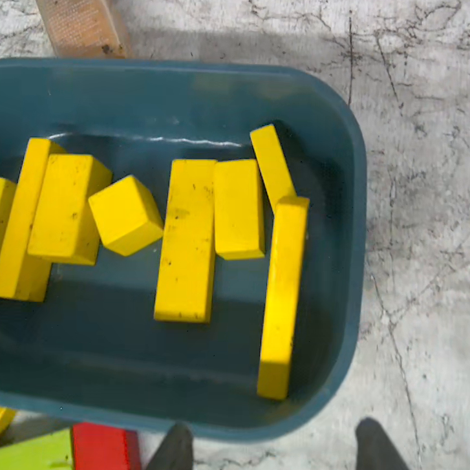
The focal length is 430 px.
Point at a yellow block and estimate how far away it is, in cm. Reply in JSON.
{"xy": [64, 239], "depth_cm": 24.8}
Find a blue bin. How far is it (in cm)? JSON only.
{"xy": [77, 357], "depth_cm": 25.7}
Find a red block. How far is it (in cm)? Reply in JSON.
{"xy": [106, 449], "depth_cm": 23.0}
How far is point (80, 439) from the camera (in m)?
0.233
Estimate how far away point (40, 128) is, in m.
0.282
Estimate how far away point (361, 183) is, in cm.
19.9
